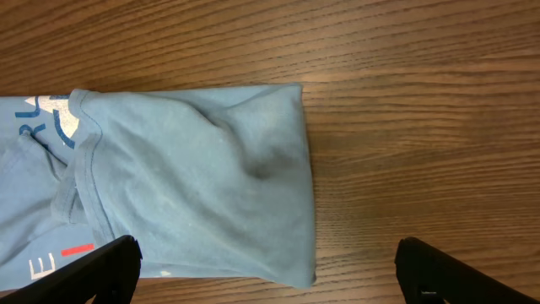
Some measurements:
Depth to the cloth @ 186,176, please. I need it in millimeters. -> About 261 mm.
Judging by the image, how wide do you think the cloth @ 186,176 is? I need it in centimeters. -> 25.8 cm
